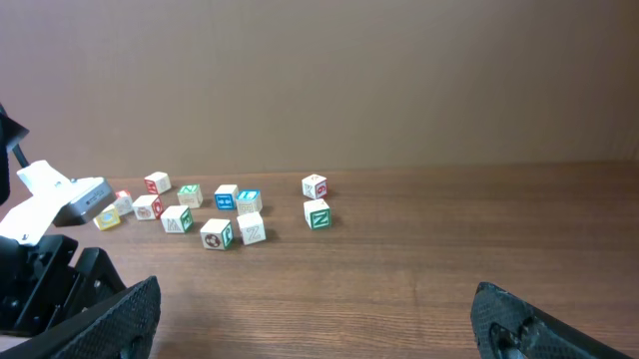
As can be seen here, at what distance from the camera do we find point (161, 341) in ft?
0.999

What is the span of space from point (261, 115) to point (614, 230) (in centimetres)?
55.0

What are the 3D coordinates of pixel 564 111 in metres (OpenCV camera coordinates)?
(0.430, -0.117, 0.555)

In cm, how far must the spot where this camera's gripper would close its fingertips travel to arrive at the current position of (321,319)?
24.2

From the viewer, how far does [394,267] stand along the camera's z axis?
1.221 ft

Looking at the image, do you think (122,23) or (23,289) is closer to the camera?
(23,289)

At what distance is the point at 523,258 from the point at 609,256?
0.301ft

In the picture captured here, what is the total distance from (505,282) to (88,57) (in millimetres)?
739

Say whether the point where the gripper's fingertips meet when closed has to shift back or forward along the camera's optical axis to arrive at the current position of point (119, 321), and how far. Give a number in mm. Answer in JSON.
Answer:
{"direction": "back", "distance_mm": 19}

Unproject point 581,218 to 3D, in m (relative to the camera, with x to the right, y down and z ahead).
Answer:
(0.355, 0.054, 0.429)

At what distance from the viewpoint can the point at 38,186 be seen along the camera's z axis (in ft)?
0.869

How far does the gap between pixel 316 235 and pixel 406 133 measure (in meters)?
0.281

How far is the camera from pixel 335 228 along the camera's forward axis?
0.452 metres

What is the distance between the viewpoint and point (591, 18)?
491mm

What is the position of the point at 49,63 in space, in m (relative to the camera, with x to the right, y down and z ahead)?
(-0.494, -0.214, 0.593)

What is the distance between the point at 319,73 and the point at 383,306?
39.7 centimetres

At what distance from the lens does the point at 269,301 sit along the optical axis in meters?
0.340

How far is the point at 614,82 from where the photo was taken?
52.8 centimetres

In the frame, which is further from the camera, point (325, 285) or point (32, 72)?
point (32, 72)

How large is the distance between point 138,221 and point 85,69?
0.318 m

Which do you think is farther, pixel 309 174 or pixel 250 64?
pixel 309 174

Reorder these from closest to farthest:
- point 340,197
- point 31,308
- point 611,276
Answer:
1. point 31,308
2. point 611,276
3. point 340,197

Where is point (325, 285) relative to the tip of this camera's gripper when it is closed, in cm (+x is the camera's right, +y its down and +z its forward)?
(1.1, 8.3, 26.1)

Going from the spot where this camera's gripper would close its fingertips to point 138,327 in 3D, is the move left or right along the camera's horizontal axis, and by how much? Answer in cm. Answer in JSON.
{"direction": "left", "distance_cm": 4.6}

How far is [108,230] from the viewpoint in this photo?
0.492 meters

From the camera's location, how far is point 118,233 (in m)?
0.481

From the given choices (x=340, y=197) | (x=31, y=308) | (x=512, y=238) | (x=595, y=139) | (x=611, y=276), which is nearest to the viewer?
(x=31, y=308)
